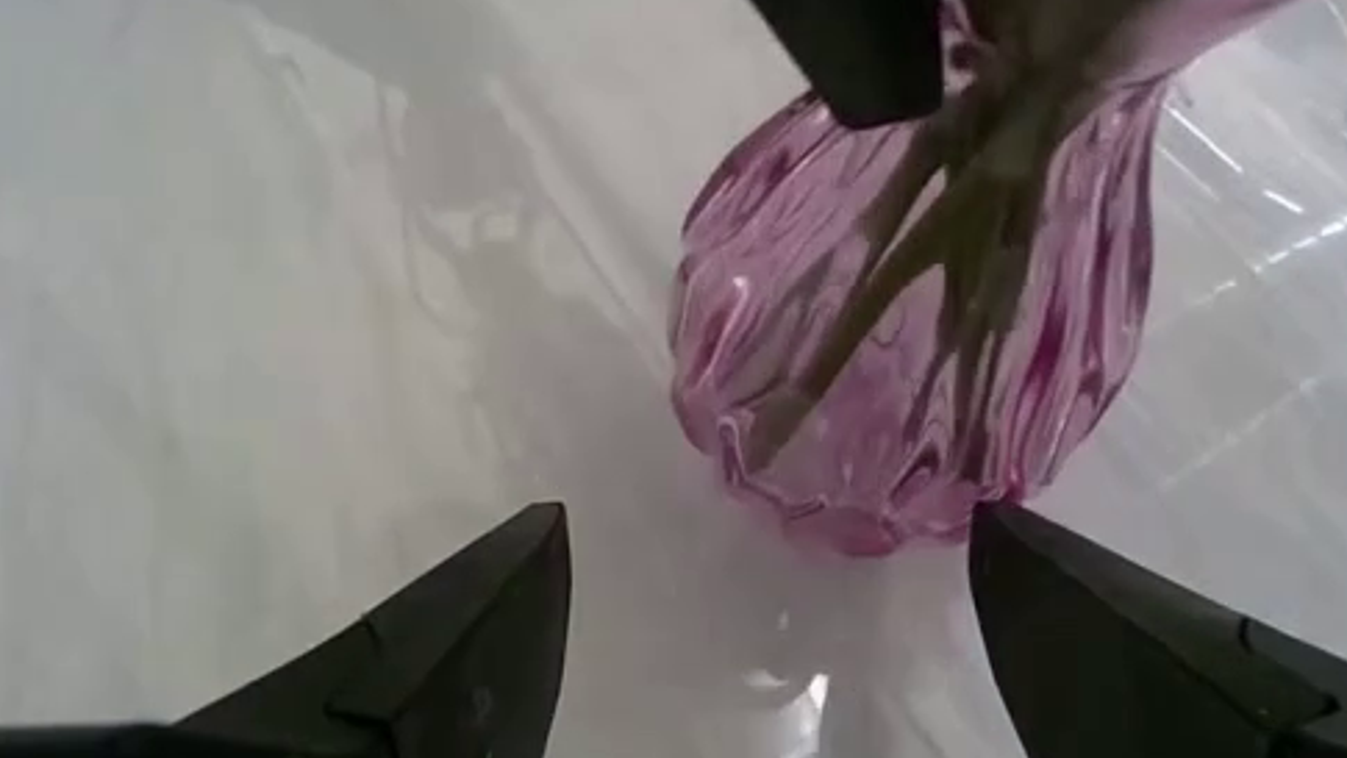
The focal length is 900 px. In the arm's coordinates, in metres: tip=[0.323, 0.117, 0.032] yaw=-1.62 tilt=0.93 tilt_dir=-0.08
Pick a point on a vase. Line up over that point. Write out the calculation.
Vase: at (909, 292)
Where the gripper would land: (746, 646)
Offset right in the image ≈ 0.013 m
Offset up in the image ≈ 0.021 m
Image right, in the arm's axes = (cos(yaw), sin(yaw)) = (cos(-1.62), sin(-1.62)) = (-0.049, -0.999)
Image up, in the arm's axes = (-sin(yaw), cos(yaw)) = (0.999, -0.049)
Move = offset right × image right + offset up × image up = 0.013 × (-0.049, -0.999) + 0.021 × (0.999, -0.049) = (0.020, -0.014) m
New position = tip + move = (0.323, 0.117) + (0.020, -0.014) = (0.343, 0.103) m
Length of the move = √(0.020² + (-0.014)²) = 0.024 m
Lined up before moving (within 0.02 m)? 0.024 ≥ 0.02, so no
